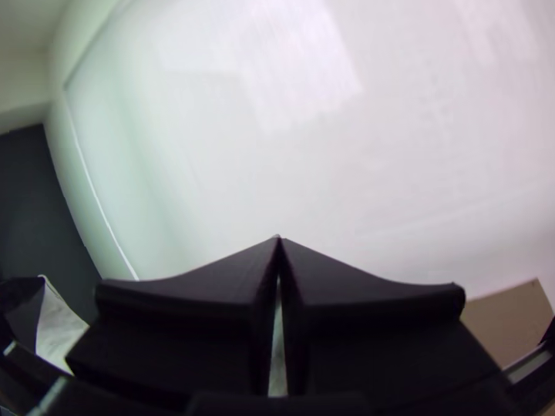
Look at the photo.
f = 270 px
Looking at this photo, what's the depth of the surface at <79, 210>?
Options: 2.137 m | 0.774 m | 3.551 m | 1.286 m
1.286 m
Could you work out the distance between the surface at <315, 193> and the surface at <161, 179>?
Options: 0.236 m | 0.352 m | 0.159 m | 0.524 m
0.524 m
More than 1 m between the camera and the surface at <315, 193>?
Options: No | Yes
No
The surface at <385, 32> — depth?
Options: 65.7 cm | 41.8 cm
41.8 cm
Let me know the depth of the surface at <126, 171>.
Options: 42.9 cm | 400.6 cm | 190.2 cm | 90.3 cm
90.3 cm
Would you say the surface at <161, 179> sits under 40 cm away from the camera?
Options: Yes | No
No
